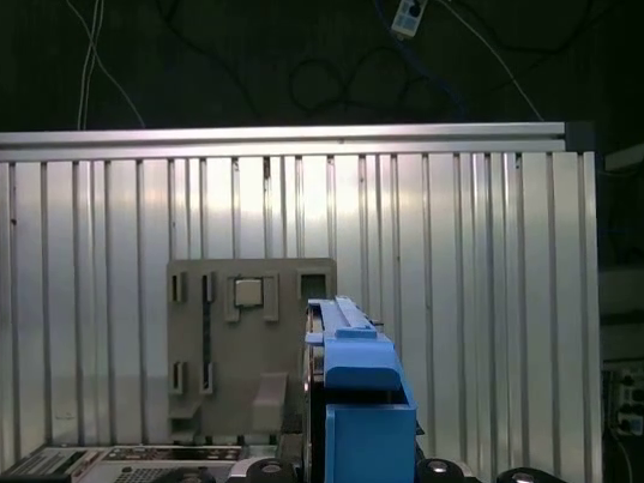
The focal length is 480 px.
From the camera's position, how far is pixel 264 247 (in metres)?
0.594

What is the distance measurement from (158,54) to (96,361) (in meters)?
1.126

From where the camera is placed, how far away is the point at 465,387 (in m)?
0.595

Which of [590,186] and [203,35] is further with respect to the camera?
[203,35]

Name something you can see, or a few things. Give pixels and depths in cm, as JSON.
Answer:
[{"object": "table", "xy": [474, 259], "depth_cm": 60.2}]

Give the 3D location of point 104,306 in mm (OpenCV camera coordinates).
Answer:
(-271, 81, 585)

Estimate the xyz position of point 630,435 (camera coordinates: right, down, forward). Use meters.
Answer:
(0.935, 0.590, 1.429)

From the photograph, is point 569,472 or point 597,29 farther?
point 597,29

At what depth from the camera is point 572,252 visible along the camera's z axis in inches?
23.84

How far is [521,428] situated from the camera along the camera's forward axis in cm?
59.5

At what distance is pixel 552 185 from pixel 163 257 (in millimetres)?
499

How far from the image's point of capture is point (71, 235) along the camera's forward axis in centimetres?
58.8

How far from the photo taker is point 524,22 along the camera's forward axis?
1465 mm

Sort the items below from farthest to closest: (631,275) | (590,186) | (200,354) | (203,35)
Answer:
(203,35), (631,275), (590,186), (200,354)

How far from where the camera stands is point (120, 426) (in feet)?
1.907

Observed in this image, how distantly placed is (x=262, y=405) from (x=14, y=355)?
14.01 inches

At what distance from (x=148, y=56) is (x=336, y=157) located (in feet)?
3.567

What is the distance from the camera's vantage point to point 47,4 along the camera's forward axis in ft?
4.738
